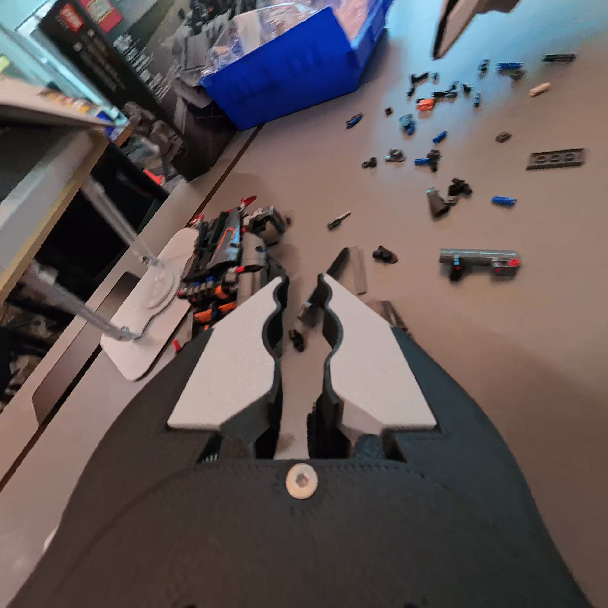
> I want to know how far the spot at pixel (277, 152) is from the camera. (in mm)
About 424mm.
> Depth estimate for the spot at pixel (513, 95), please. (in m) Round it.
About 0.25m.
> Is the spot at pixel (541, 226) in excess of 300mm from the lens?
No.
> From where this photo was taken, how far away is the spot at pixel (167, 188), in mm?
About 2530mm.
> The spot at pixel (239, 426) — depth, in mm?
About 65mm.
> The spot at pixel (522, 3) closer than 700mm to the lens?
Yes.
